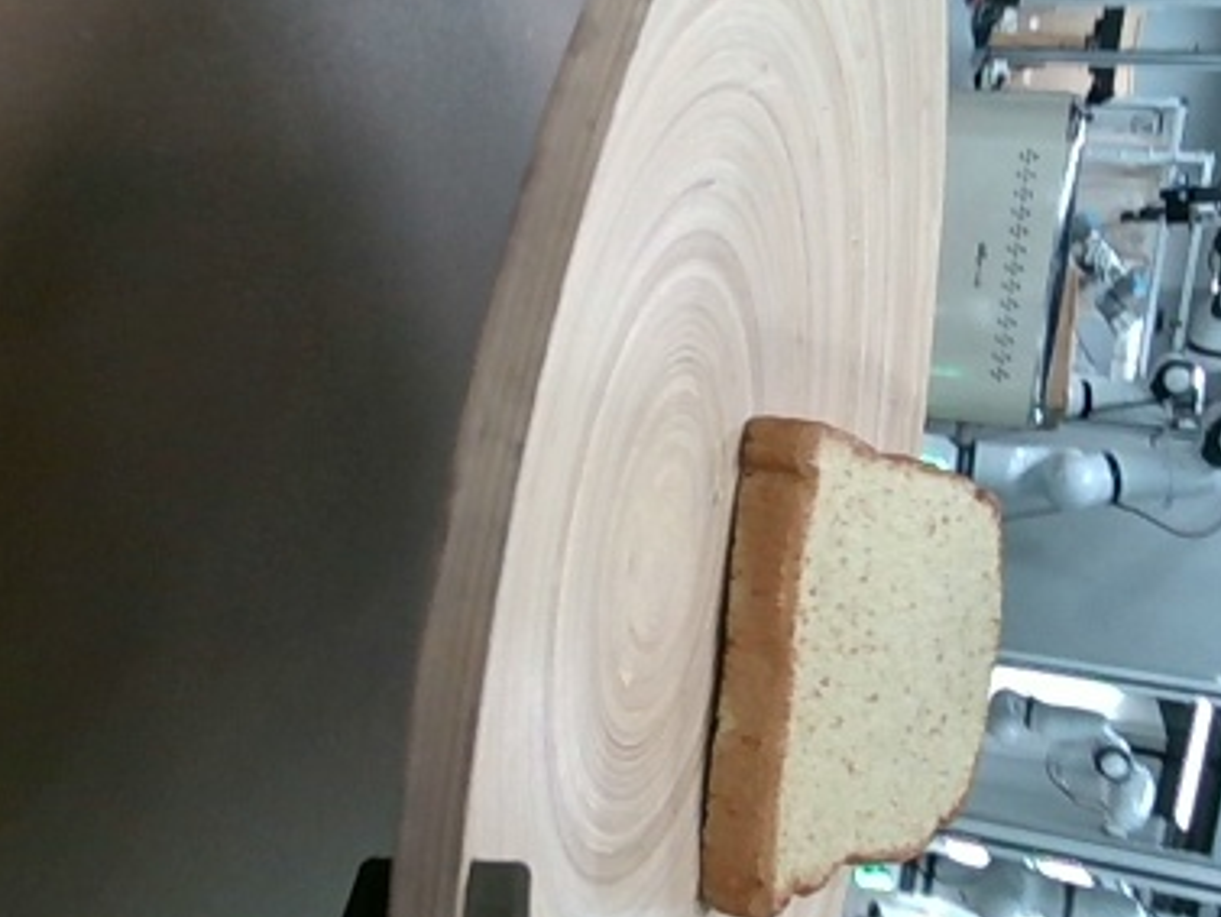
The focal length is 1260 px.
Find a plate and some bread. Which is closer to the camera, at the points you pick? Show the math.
Plate: pixel (672, 484), depth ≈ 25.8 cm
Bread: pixel (863, 643), depth ≈ 31.5 cm
Depths: 25.8 < 31.5
Answer: plate
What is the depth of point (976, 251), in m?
0.894
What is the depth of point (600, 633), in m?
0.229
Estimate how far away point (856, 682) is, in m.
0.313
